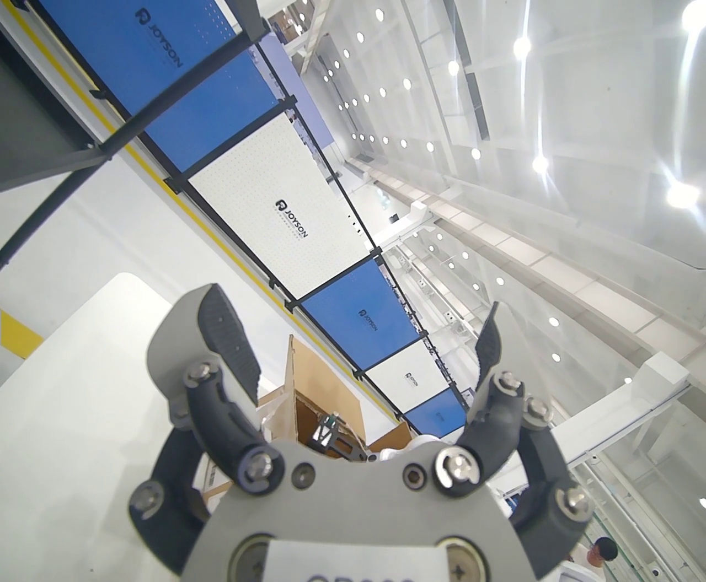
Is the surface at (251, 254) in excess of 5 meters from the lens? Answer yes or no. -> no
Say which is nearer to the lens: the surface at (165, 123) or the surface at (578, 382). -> the surface at (165, 123)
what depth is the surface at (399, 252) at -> 11.65 meters
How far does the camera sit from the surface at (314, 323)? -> 3.06 meters
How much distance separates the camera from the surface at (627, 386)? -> 6.25 meters
